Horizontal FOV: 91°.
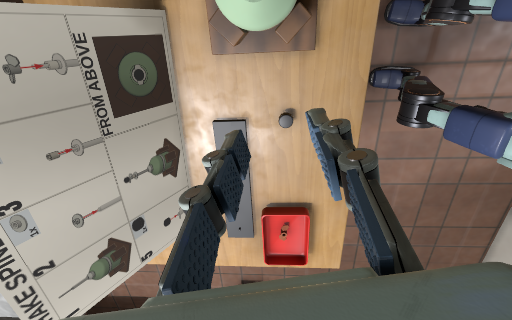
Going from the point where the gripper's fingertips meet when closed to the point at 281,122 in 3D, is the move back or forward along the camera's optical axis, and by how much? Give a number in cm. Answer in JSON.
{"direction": "forward", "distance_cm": 26.6}

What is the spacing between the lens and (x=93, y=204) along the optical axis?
366 mm

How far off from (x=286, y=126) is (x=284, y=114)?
0.021 meters

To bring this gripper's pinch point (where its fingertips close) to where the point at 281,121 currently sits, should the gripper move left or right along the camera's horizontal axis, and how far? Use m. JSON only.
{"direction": "right", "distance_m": 0.030}

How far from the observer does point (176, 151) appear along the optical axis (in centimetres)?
47.0

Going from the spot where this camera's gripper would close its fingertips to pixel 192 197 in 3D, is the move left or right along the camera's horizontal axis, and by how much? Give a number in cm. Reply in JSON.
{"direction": "left", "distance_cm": 4.4}

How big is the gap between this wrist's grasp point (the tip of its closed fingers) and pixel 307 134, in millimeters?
306

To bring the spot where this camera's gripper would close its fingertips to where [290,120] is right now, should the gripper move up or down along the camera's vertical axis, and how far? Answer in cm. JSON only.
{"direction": "up", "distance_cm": 5.9}

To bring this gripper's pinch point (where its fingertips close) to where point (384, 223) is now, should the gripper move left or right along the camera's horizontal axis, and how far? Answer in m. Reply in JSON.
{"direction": "right", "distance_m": 0.023}

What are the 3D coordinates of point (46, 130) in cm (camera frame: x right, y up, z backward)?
(-24.5, 3.4, -29.7)

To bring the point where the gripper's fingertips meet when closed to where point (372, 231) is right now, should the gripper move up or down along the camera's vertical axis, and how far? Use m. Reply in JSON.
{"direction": "down", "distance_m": 0.029}

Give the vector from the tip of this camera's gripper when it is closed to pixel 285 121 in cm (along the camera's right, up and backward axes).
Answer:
(3.7, 5.8, -26.5)

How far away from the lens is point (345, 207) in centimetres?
53.3

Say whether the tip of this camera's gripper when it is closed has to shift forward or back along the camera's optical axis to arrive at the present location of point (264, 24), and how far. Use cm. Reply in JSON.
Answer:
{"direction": "forward", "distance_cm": 10.8}

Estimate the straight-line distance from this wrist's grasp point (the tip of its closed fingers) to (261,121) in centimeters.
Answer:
29.3

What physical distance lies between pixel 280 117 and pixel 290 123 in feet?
0.067

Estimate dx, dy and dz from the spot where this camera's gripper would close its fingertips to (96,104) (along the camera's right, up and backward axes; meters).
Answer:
(-0.224, 0.065, -0.165)

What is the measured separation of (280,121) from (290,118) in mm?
18

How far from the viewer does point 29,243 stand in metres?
0.312

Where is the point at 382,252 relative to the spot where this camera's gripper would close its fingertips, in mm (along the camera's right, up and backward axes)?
(19, -32, 104)
